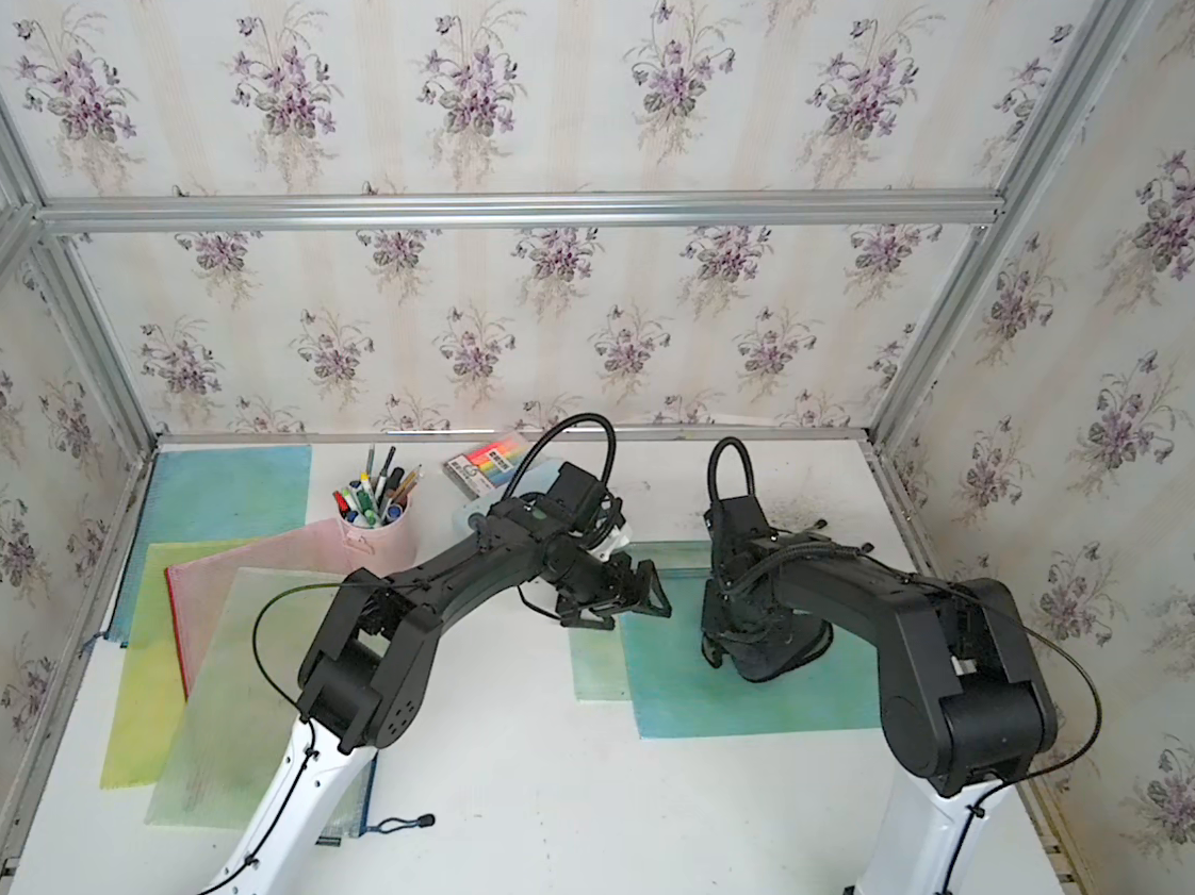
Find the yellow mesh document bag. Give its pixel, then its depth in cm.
(149, 702), 94.1 cm
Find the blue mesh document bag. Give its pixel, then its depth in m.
(192, 496), 1.160 m
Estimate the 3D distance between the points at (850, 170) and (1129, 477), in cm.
47.5
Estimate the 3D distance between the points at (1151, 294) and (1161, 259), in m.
0.03
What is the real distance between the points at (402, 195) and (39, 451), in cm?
57.8
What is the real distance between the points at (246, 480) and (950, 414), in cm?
104.2
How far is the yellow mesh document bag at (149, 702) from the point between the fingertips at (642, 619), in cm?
61.2
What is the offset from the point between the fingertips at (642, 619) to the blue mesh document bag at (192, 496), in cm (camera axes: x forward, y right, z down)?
18.1, -63.7, -15.9
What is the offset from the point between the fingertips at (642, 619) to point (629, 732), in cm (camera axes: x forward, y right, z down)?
-5.5, -2.6, 12.6
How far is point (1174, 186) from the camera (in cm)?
77.4
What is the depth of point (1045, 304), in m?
0.94
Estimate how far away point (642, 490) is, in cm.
117.2
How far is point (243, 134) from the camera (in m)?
0.92
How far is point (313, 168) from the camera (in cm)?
95.7
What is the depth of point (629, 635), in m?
1.01
